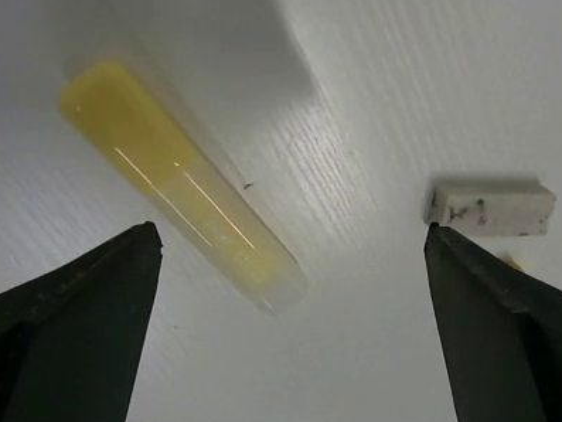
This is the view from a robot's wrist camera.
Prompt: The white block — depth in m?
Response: 0.238 meters

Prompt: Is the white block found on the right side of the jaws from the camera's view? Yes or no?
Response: yes

